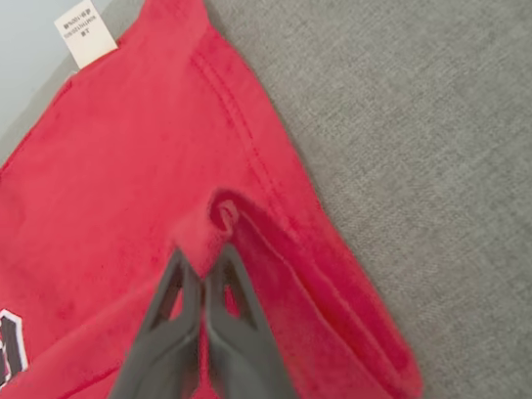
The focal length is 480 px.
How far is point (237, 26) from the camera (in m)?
0.216
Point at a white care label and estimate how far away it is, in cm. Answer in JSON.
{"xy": [79, 24], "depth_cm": 27.8}
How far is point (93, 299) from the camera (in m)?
0.204
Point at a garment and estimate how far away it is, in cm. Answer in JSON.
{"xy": [154, 166], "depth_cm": 21.3}
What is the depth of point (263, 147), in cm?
17.4
